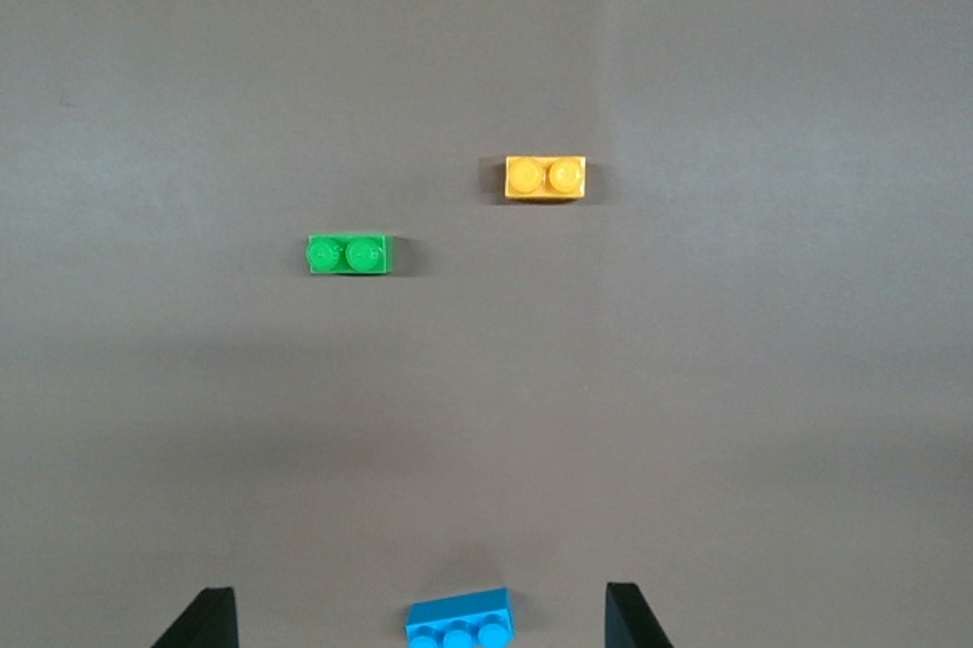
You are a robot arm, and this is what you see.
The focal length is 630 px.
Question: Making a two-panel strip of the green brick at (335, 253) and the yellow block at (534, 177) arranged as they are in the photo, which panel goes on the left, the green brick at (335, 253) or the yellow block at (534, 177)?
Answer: the green brick

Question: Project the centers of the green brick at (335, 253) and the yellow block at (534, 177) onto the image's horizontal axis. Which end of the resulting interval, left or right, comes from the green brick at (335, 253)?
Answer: left

